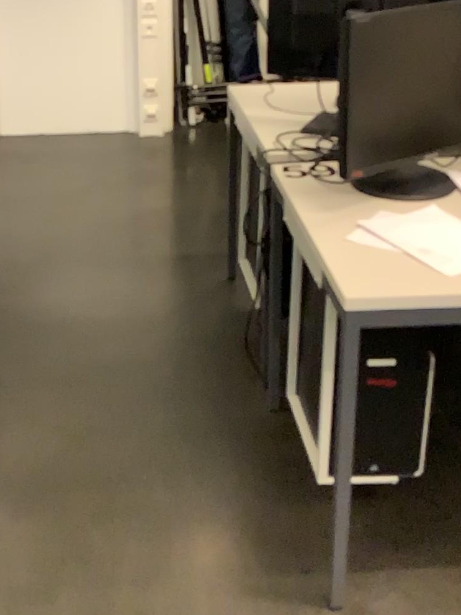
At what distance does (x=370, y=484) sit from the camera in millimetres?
2484

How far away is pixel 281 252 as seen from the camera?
8.59 ft

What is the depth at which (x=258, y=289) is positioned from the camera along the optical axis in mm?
2956

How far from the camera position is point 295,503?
249 centimetres

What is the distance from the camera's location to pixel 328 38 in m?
2.76

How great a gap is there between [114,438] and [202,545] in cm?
49

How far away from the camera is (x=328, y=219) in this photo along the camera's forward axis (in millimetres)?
2191

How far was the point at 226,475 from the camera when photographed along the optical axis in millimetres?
2584

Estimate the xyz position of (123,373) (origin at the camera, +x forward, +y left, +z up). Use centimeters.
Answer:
(304, 33, -20)

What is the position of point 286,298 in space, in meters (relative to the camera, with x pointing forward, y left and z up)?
(2.53, -0.14, 0.02)

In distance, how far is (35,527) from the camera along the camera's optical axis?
2384mm

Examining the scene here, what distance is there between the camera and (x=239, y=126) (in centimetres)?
317

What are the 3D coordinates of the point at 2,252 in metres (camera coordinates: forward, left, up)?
(3.84, 0.90, 0.21)
